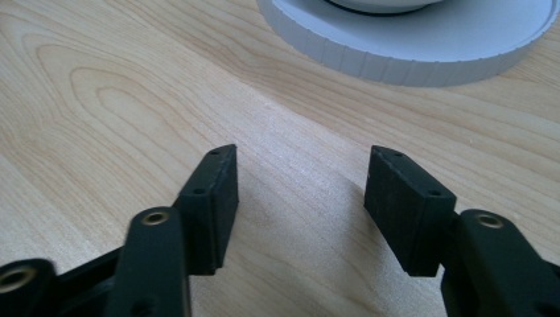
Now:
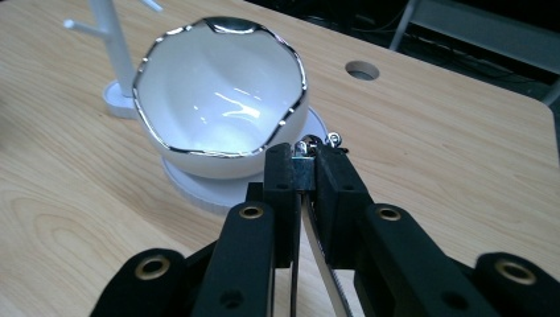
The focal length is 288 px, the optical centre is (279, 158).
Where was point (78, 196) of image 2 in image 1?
[133, 45]
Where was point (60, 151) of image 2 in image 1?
out of view
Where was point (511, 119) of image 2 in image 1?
out of view
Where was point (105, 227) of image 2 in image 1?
[178, 90]
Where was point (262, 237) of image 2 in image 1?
on the gripper
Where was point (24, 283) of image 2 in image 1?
[58, 162]
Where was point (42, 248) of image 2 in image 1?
[84, 114]
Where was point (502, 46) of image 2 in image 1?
out of view
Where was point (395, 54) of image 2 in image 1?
out of view
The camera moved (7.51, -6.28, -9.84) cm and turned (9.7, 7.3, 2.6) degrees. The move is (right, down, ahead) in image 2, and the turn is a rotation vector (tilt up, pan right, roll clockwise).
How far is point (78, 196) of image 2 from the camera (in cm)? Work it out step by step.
Match in image 1: (133, 45)
Lens distortion: small
Corrected for the turn = (133, 45) rotated by (-9.7, -7.3, -2.6) degrees = (88, 100)
Disparity in y = 100 - 196 = -96 px
Pixels from centre = 100 - 158 = -58 px
Depth = (focal length · move down - pixels from centre · move ahead) / disparity = (288 · (-6.28) - (-58) · (-9.84)) / (-96) = (-1808.64 - 570.72) / (-96) = -2379.36 / (-96) = 24.8 cm
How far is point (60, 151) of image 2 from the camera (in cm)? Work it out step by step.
Match in image 1: out of view, so can't triangulate
Depth ≈ 27.5 cm
